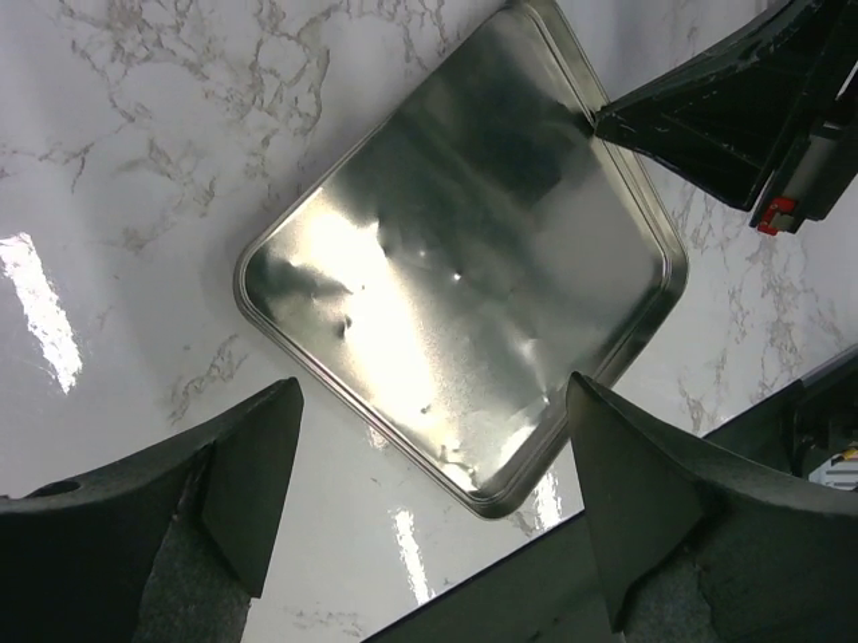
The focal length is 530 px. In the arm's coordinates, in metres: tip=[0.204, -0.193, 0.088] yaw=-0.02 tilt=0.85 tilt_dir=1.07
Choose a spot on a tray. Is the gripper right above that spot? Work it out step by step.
Tray: pixel (487, 253)
Where the gripper would land: (342, 342)
Error right in the picture: about 0.071 m
Error up in the picture: about 0.036 m
Picture right, in the arm's axes = (cos(yaw), sin(yaw)) = (cos(-0.02), sin(-0.02)) = (1.000, -0.020)
Picture up, in the arm's axes = (-sin(yaw), cos(yaw)) = (0.020, 1.000)
Move = error right * picture right + error up * picture up = 0.071 * (1.000, -0.020) + 0.036 * (0.020, 1.000) = (0.072, 0.035) m
Goal = tip + move = (0.204, -0.193) + (0.072, 0.035) = (0.276, -0.158) m
Length of the move = sqrt(0.072^2 + 0.035^2) = 0.080 m
Lined up (within 0.02 m)? 0.080 >= 0.02, so no
